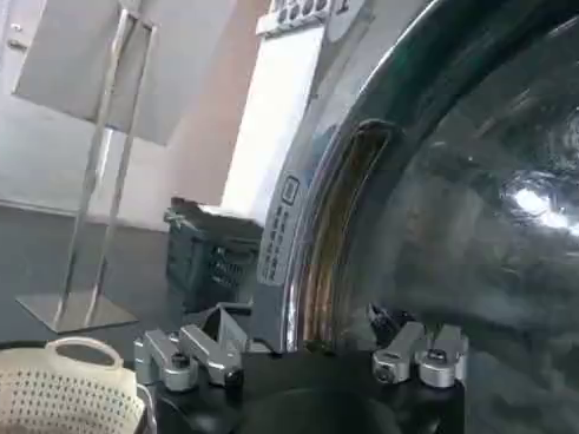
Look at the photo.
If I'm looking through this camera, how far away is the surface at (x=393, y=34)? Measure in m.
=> Depth: 0.241m.
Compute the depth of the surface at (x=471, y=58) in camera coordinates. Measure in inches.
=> The depth is 9.9in.
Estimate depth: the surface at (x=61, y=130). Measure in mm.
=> Somewhere near 2704mm.
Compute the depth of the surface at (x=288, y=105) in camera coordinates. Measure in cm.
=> The camera is 175.3cm from the surface at (x=288, y=105).
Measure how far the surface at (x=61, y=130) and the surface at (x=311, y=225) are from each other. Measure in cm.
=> Close to 299.7cm.
